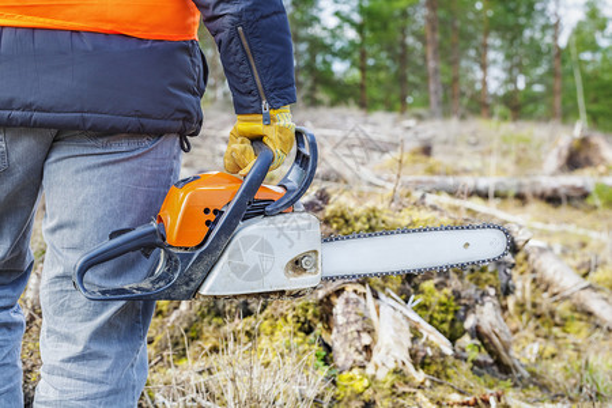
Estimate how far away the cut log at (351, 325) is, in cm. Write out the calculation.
Opposite edges: (348, 289), (348, 369)
Physical size ≈ 33.4 cm
Size in the image = 369 − 289 = 80 px
Focal length ≈ 520 px
Depth = focal length × physical size ÷ size in the image = 520 × 33.4 ÷ 80 = 217.1 cm
